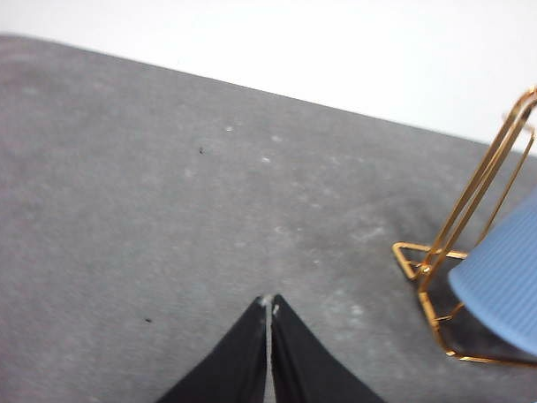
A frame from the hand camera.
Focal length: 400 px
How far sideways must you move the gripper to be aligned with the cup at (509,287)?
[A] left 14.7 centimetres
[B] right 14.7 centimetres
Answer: [B]
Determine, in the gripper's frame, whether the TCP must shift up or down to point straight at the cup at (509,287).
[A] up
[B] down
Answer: [B]
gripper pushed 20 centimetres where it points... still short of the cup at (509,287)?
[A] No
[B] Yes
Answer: [A]
